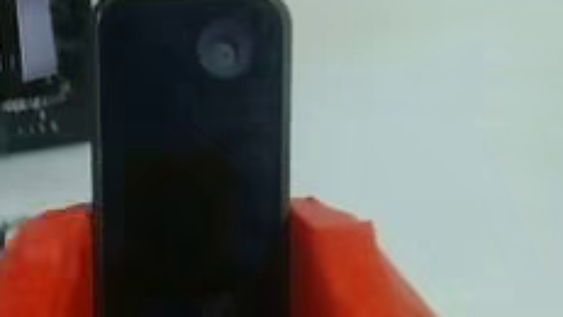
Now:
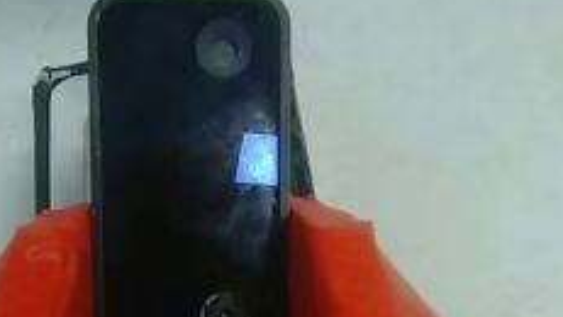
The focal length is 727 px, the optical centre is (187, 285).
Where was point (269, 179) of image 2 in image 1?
moved
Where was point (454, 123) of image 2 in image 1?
hidden
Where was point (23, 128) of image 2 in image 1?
out of view
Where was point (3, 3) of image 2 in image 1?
out of view
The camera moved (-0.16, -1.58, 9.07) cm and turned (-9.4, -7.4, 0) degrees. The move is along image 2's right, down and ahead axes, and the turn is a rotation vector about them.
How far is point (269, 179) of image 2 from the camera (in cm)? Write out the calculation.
In image 1: it moved, so can't triangulate
Estimated depth ~ 11.0 cm
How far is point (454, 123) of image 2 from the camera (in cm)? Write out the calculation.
In image 1: hidden, so can't triangulate
Estimated depth ~ 14.4 cm
